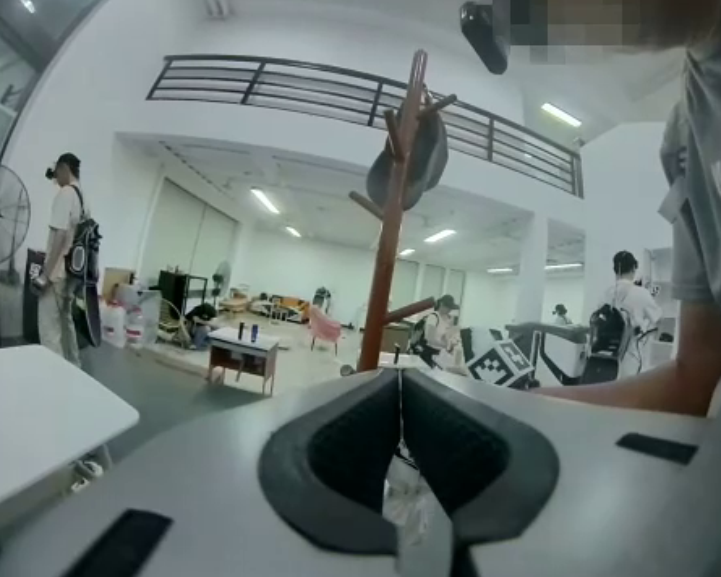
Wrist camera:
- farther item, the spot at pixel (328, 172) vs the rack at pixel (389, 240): the spot at pixel (328, 172)
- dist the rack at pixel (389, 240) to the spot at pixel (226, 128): 2.69 m
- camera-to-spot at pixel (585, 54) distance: 1.75 m
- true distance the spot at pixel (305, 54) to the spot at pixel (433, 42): 1.84 m
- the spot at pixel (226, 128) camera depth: 2.07 m
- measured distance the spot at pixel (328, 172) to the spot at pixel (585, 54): 4.59 m
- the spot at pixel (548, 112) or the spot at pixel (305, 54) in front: the spot at pixel (305, 54)
